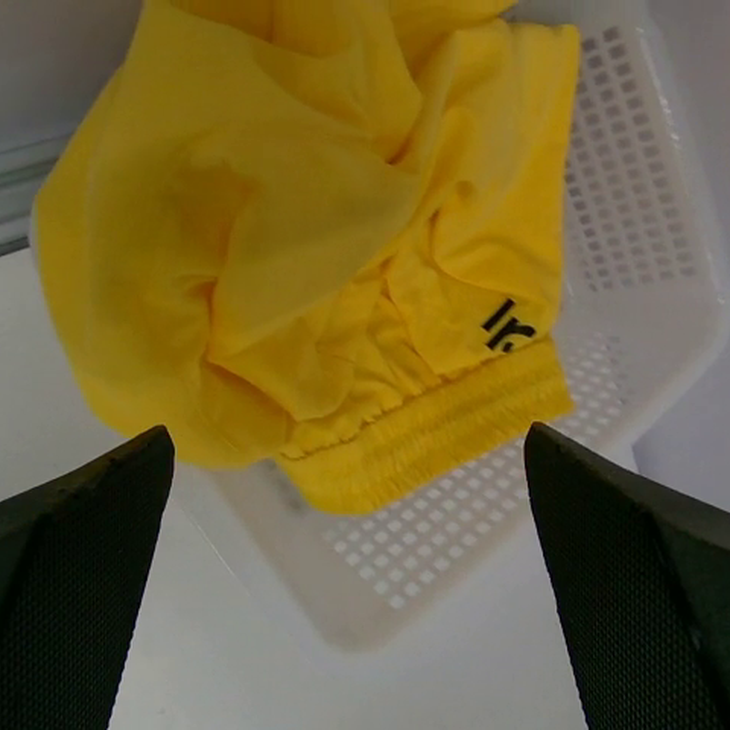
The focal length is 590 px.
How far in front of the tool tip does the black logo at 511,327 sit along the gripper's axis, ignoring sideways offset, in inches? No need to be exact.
6

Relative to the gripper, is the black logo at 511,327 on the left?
No.

